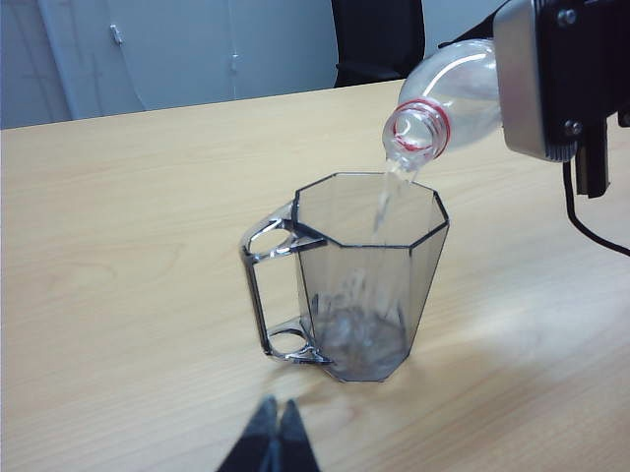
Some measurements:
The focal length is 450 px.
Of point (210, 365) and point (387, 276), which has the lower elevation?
point (210, 365)
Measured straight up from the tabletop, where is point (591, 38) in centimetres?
roughly 18.3 cm
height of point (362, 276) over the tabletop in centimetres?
roughly 8.3 cm
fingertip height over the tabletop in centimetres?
roughly 13.2 cm
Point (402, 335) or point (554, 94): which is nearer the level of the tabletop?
point (402, 335)
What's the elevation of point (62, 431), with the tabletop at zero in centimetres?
roughly 0.0 cm
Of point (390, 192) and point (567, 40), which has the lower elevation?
point (390, 192)
